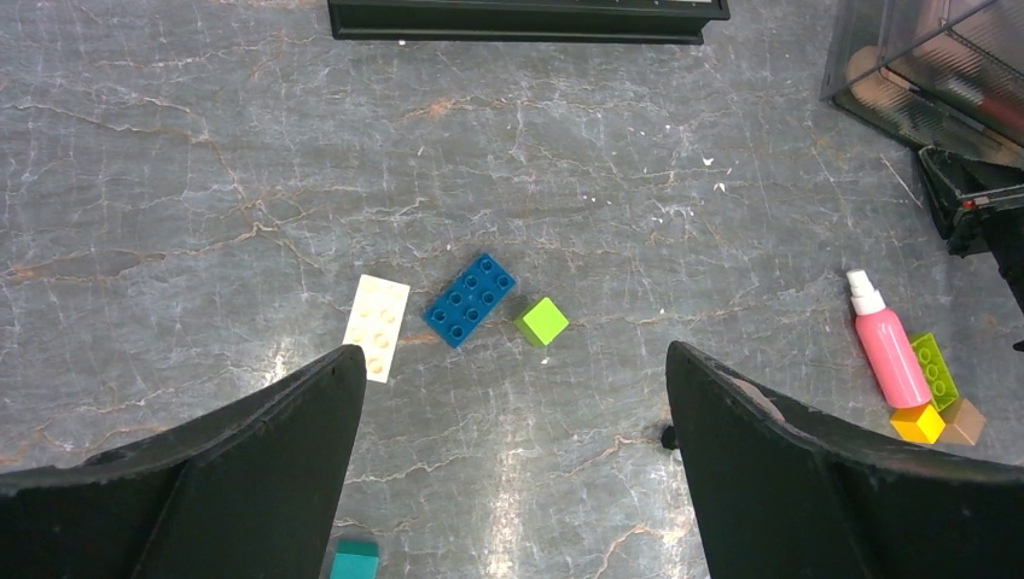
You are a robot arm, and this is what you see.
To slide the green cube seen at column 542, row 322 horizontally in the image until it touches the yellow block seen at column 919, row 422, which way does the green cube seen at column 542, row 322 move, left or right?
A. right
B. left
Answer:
A
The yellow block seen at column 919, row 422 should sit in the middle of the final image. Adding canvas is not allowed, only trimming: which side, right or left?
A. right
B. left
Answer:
B
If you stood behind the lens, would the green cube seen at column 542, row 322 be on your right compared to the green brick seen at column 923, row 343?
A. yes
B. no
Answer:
B
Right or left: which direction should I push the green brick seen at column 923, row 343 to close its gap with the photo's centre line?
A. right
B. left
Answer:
B
